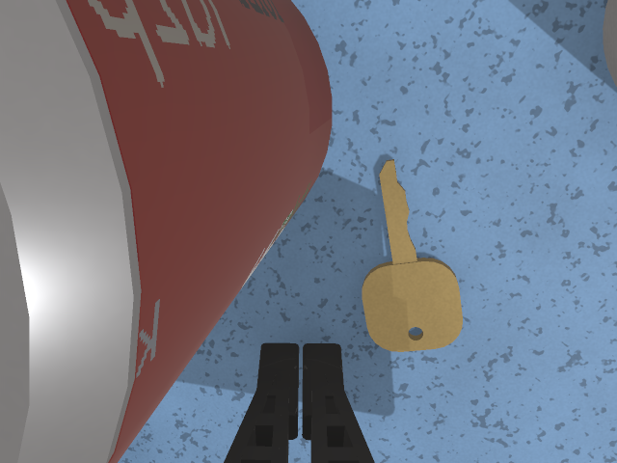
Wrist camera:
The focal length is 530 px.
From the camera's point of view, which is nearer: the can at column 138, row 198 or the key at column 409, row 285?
can
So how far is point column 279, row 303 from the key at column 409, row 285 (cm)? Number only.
3.7
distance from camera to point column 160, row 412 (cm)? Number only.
16.7
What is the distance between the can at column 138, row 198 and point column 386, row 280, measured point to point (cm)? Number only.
11.2
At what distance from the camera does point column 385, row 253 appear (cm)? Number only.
14.0
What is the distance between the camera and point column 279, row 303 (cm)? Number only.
14.9
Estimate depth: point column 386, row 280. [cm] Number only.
13.9
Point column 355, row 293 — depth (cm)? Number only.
14.4
